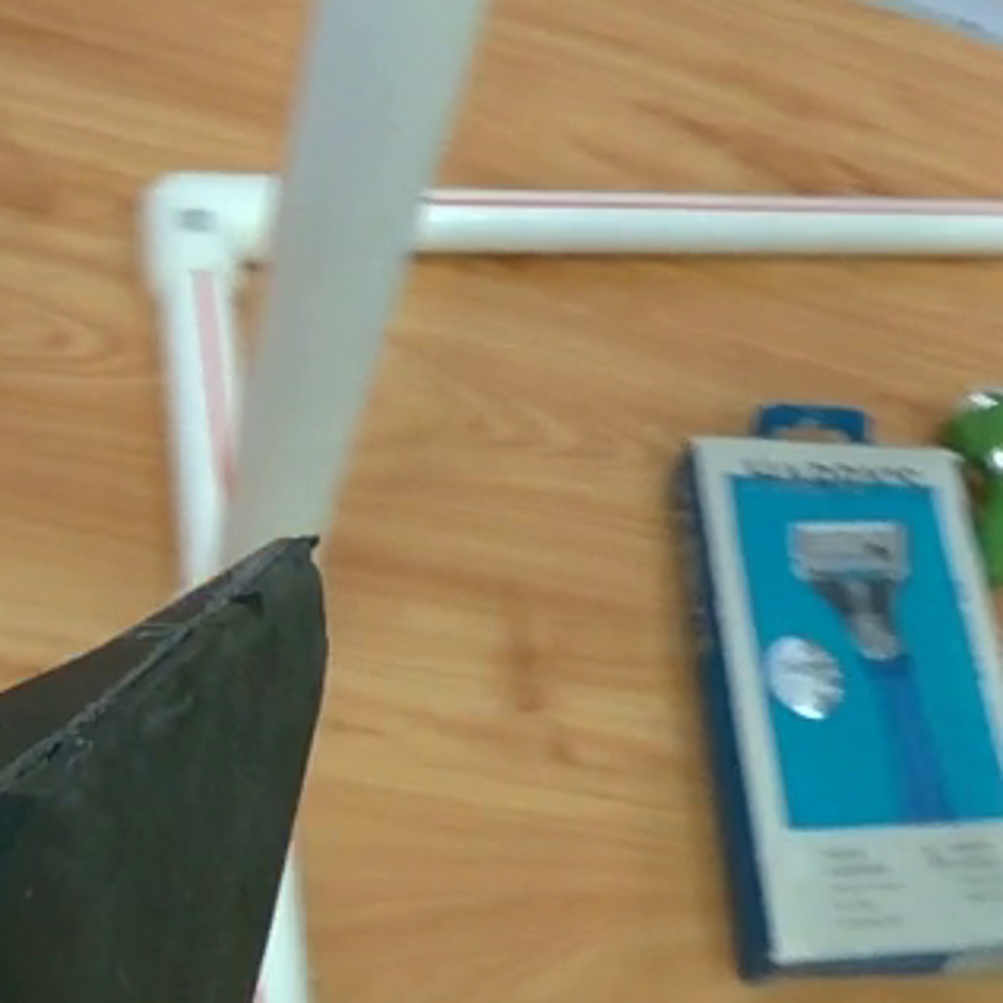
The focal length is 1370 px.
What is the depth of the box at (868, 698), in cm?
49.3
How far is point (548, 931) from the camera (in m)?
0.432
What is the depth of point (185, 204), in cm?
48.8
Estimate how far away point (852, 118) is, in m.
0.685
